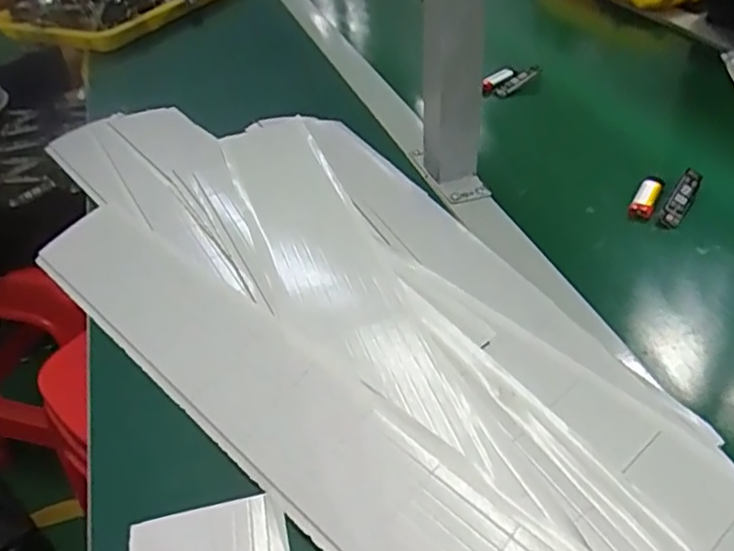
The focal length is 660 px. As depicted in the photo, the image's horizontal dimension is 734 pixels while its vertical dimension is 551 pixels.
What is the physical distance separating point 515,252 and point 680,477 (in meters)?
0.305

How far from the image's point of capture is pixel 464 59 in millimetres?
512

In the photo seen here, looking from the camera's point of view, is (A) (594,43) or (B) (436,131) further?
(A) (594,43)

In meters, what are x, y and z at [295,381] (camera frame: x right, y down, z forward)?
(-0.042, 0.063, 0.393)

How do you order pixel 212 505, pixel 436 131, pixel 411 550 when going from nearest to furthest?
pixel 411 550
pixel 212 505
pixel 436 131

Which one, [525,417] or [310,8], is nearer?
[525,417]

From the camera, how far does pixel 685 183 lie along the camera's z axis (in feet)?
1.838

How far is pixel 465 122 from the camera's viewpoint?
55.5cm

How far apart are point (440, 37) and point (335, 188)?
0.141m

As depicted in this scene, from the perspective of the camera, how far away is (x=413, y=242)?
624 mm

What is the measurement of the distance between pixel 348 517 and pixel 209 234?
0.270 m

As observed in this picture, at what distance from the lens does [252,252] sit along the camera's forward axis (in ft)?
1.584

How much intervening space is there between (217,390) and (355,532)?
132 mm

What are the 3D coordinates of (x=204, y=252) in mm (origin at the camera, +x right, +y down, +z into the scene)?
(-124, -18, 501)

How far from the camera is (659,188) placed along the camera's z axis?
1.884 feet

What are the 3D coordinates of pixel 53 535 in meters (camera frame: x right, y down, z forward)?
(-0.563, 0.466, 1.181)

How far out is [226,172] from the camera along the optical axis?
57.8 centimetres

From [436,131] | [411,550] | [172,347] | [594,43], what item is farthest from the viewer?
[594,43]

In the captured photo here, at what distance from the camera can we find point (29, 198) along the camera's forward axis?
0.924m

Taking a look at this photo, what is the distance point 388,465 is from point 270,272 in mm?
173

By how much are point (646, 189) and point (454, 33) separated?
22.1 centimetres

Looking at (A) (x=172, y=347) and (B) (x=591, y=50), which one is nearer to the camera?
(A) (x=172, y=347)

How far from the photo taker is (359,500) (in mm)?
334
